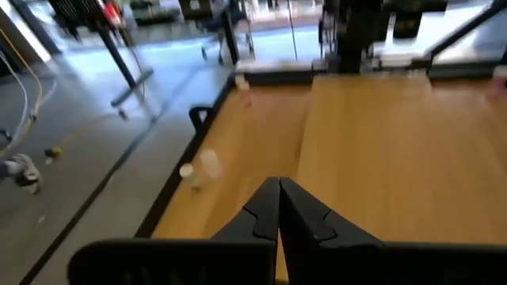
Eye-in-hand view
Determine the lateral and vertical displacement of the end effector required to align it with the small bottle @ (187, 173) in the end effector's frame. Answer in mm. left 146; down 170
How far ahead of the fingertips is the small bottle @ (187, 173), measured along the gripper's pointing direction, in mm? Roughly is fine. 357
